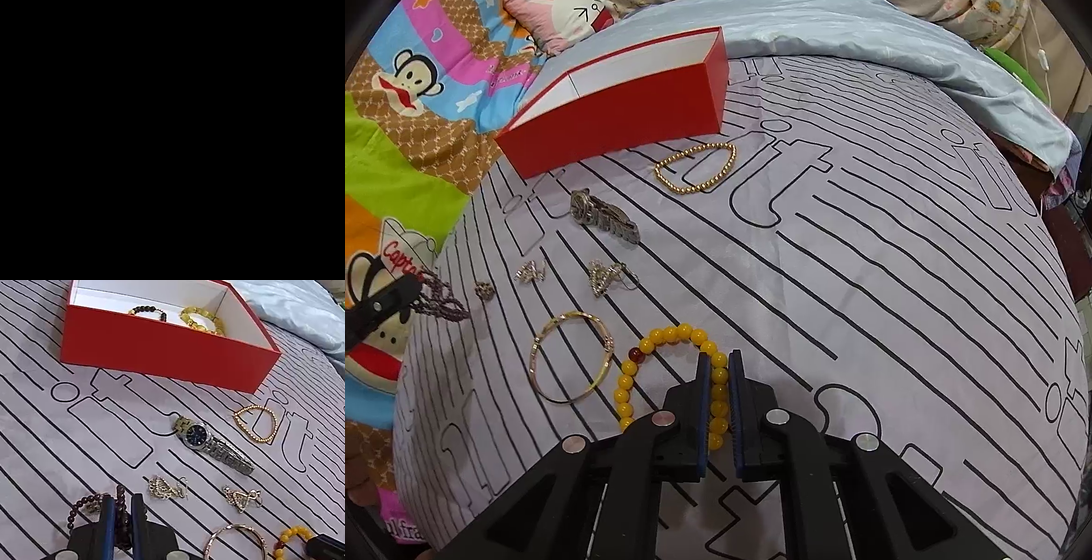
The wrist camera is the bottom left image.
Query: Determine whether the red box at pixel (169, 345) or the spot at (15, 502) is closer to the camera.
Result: The spot at (15, 502) is closer to the camera.
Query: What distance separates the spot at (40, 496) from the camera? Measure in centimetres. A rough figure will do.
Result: Looks like 18 centimetres.
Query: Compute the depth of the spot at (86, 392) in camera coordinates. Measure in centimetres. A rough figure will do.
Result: Its depth is about 25 centimetres.
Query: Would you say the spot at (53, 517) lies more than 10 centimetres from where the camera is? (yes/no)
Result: Yes.
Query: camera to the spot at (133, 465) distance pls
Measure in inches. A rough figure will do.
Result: It's 9 inches away.
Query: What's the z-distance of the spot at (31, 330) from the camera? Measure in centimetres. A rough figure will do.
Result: That's 27 centimetres.
